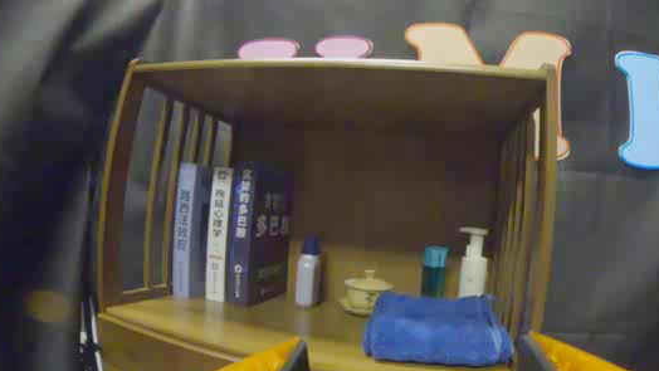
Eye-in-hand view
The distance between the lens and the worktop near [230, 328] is 0.530m.
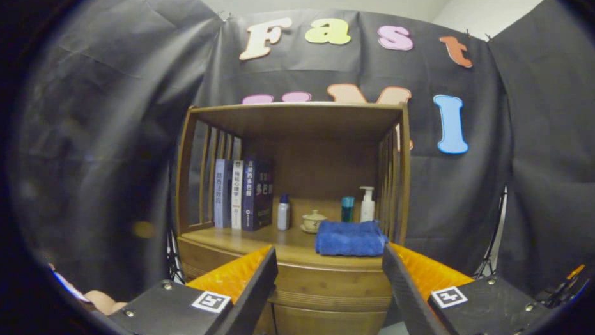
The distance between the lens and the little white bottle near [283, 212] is 0.682m.
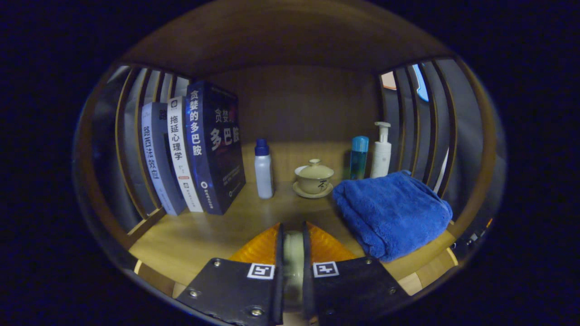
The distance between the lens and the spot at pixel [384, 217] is 0.146m.
